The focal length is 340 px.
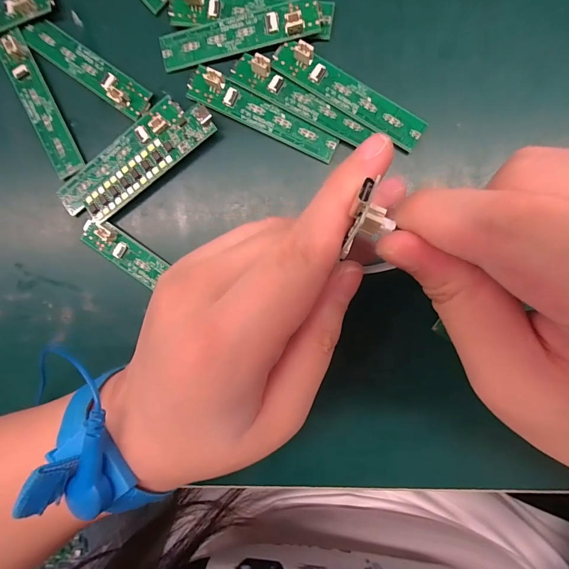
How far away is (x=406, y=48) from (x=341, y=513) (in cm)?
28.7

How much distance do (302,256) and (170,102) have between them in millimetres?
142

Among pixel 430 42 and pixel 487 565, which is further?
pixel 487 565

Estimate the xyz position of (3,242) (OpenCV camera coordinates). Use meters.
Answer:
(-0.166, -0.025, 0.201)

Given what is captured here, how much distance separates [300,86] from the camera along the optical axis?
0.566 ft

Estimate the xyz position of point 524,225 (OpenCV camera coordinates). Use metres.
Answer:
(0.050, -0.012, 0.070)

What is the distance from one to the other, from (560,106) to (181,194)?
0.642 ft

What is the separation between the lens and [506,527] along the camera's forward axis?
252mm

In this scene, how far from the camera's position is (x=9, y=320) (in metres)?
0.200

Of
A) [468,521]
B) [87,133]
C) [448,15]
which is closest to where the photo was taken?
[448,15]

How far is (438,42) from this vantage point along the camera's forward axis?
17.0cm

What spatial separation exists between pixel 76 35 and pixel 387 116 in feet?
0.573

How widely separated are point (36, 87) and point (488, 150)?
24.4cm

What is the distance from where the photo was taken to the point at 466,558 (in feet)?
0.725

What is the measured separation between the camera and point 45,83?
18.9 cm

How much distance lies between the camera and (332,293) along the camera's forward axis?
0.108 m

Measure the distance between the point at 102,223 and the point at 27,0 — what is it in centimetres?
12.1

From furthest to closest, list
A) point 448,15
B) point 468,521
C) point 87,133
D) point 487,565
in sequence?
point 468,521
point 487,565
point 87,133
point 448,15

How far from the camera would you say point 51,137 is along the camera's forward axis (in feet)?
0.619

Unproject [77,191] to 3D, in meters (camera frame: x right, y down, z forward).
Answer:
(-0.115, -0.051, 0.189)

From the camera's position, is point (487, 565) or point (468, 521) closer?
point (487, 565)

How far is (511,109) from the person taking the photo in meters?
0.166

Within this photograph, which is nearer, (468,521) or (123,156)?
(123,156)
